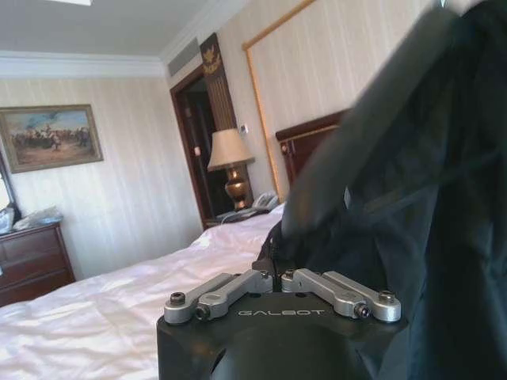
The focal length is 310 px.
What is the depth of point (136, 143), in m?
3.63
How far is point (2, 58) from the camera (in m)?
2.90
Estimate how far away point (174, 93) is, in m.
3.82
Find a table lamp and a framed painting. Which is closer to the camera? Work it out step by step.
Table lamp: at (230, 150), depth ≈ 270.3 cm
Framed painting: at (55, 136), depth ≈ 312.8 cm
Comparison: 270.3 < 312.8
Answer: table lamp
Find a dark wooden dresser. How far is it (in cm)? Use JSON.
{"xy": [34, 259], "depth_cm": 256.0}
